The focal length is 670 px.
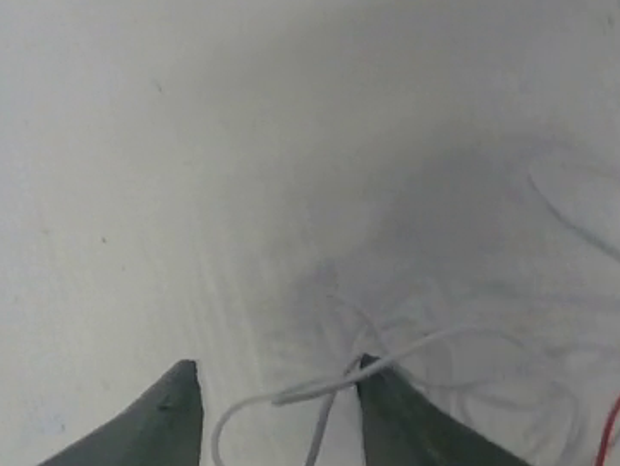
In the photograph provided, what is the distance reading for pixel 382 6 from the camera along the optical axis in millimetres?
173

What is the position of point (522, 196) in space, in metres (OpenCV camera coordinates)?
(0.051, -0.008, 0.165)

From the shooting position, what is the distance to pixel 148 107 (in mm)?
202

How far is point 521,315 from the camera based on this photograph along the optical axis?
0.550ft

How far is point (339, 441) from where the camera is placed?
0.191 metres

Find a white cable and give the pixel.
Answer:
(222,449)

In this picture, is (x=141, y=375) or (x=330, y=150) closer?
(x=330, y=150)

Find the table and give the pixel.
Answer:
(81, 79)

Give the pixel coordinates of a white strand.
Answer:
(268,465)

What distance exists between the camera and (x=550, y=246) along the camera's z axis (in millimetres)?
163

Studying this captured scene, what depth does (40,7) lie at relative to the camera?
0.697 ft

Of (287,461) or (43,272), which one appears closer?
(287,461)

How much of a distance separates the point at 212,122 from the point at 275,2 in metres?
0.037

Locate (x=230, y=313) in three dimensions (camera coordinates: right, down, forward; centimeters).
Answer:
(-2.4, 2.4, 19.9)

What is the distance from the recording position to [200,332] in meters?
0.204

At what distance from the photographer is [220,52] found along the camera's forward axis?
0.626ft

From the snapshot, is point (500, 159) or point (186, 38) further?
point (186, 38)

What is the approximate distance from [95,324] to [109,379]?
1.9 centimetres

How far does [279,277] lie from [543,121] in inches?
3.17

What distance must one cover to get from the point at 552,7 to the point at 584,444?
10.5cm
